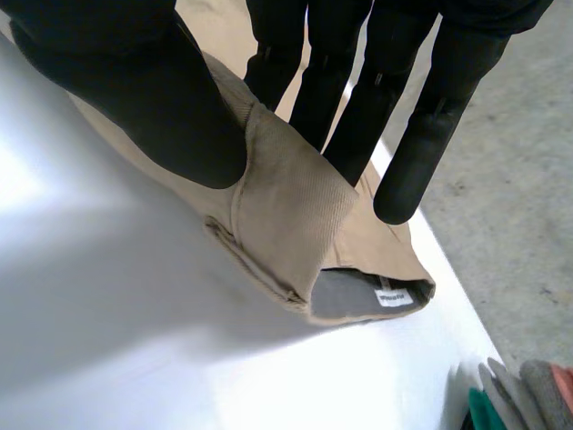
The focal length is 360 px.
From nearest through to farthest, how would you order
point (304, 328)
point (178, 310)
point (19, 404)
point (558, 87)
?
point (19, 404) → point (178, 310) → point (304, 328) → point (558, 87)

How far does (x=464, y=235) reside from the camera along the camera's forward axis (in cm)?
60.9

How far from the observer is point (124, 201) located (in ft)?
0.652

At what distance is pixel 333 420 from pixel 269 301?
0.089m

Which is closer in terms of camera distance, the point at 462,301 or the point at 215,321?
the point at 215,321

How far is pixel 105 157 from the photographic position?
20.2cm

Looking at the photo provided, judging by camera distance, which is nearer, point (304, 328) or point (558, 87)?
point (304, 328)

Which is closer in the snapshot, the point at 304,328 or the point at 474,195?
the point at 304,328

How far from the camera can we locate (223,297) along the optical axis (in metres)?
0.218

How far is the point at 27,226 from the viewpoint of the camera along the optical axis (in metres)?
0.158

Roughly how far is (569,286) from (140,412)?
0.613 metres

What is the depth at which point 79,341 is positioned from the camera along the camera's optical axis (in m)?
0.153

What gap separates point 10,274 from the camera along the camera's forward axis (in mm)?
146

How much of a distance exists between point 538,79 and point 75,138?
2.031ft

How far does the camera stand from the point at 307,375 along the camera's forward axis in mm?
240

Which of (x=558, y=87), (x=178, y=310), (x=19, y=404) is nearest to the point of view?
(x=19, y=404)

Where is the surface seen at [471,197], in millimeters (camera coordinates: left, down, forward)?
(-309, -29, 598)

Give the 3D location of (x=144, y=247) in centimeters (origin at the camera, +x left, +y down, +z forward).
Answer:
(7.8, 1.8, 19.5)

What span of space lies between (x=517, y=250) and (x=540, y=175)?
0.121 meters

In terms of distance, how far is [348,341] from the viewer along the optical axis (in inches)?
11.43

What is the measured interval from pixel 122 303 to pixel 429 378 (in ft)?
1.042

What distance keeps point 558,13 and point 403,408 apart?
0.581 metres

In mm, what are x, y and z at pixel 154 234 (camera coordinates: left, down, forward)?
(75, 11, 203)
